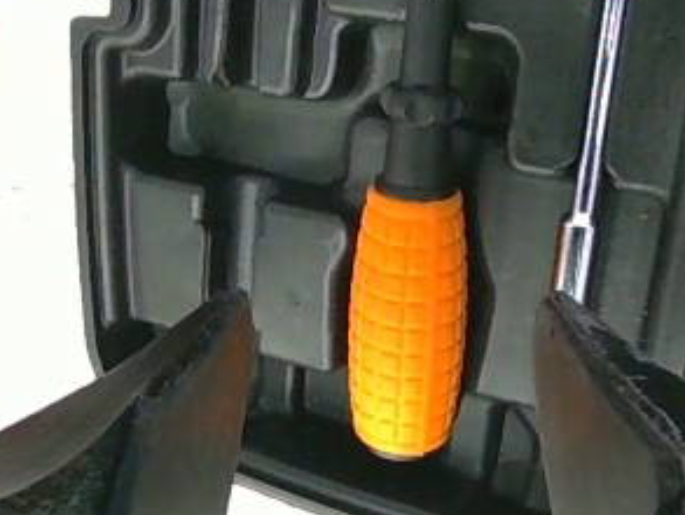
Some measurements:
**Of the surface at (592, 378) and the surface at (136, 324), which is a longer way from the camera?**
The farther one is the surface at (136, 324).

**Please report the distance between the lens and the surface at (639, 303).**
Somewhere near 0.187 m.

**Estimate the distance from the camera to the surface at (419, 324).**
Approximately 0.197 m.

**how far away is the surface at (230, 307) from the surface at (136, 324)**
I'd say 0.109 m.

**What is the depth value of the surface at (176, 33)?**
It's about 0.209 m away.

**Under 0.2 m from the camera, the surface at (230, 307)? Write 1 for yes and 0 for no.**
1

